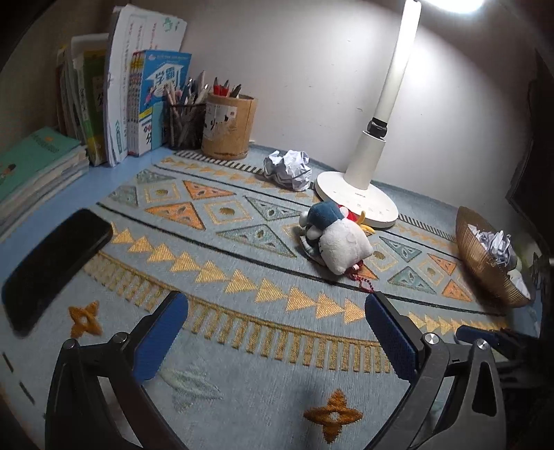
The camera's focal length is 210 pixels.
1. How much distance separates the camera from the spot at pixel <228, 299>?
About 16.4 centimetres.
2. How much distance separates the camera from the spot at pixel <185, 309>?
About 10.3 centimetres.
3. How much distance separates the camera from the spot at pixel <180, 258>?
About 18.5 centimetres.
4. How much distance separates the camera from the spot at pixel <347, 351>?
About 14.5 centimetres.
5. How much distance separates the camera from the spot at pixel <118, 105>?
About 24.3 centimetres.
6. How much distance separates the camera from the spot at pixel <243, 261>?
About 20.0 centimetres.
